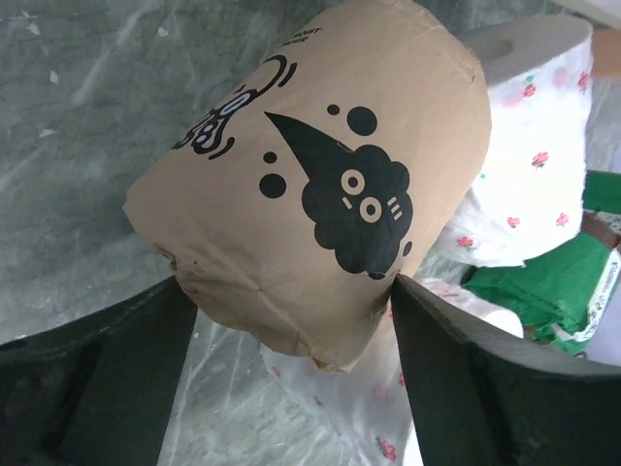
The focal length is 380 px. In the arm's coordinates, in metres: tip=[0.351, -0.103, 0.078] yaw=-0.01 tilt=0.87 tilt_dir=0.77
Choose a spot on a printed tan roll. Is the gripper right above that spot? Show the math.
Printed tan roll: pixel (315, 186)
Going straight down, the gripper lands at: (312, 283)
Offset right in the picture ≈ -0.014 m
Offset up in the picture ≈ 0.042 m
Picture right, in the arm's axes = (cos(yaw), sin(yaw)) = (cos(-0.01), sin(-0.01)) = (1.000, -0.010)
Picture up, in the arm's axes = (-sin(yaw), cos(yaw)) = (0.010, 1.000)
Move = offset right * picture right + offset up * picture up = -0.014 * (1.000, -0.010) + 0.042 * (0.010, 1.000) = (-0.014, 0.042) m
Target = tip + move = (0.351, -0.103) + (-0.014, 0.042) = (0.337, -0.061) m
Length of the move = sqrt((-0.014)^2 + 0.042^2) = 0.044 m
Lined up (within 0.02 m)? 0.044 >= 0.02, so no
